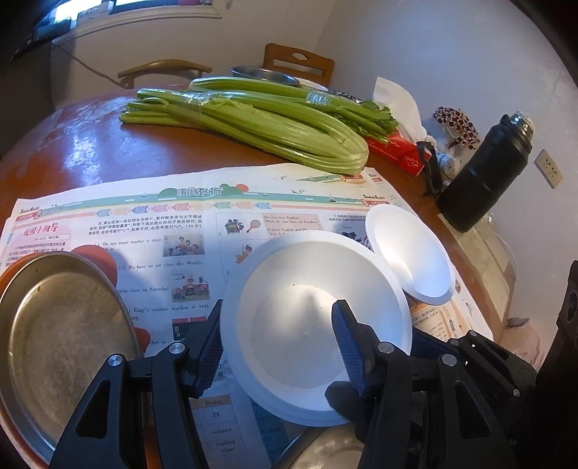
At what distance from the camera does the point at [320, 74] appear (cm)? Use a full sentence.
From the viewpoint of this photo, the point at [320, 74] is 100 cm away.
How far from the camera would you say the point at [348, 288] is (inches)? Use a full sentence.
The point at [348, 288] is at a depth of 6 in.
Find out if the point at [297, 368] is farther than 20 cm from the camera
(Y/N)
N
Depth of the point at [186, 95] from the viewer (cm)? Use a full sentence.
From where the picture was taken, the point at [186, 95] is about 25 cm away.
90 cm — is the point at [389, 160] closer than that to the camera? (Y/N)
Y
